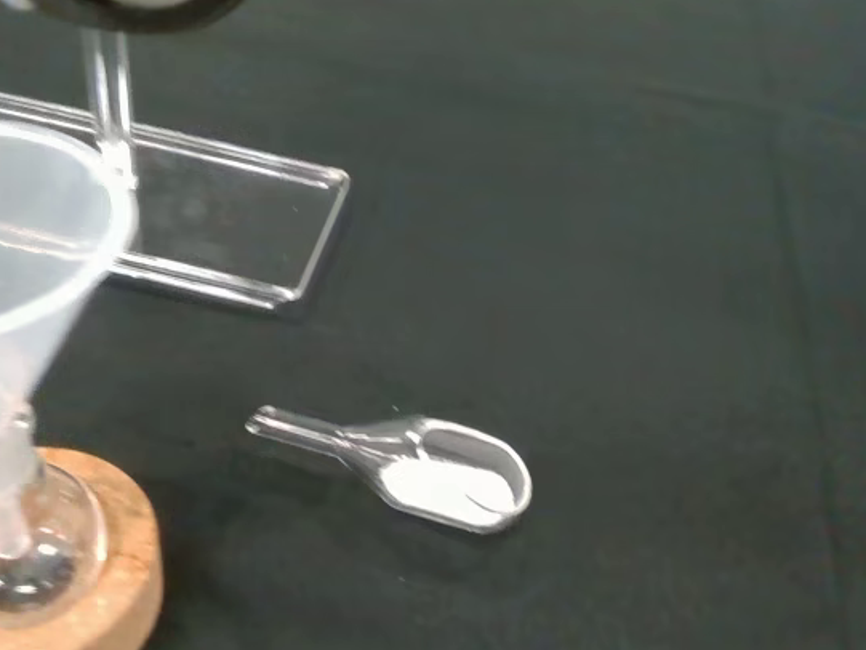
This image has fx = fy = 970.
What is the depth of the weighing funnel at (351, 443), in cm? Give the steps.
Actual size: about 10.8 cm
Endpoints: (254, 413), (531, 499)
Size in pixels = sqrt((531 - 254)^2 + (499 - 413)^2) = 290 px
Depth = focal length * actual size / size in pixels = 970 * 10.8 / 290 = 36.1 cm
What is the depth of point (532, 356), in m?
0.41
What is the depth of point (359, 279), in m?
0.43
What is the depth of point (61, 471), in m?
0.28
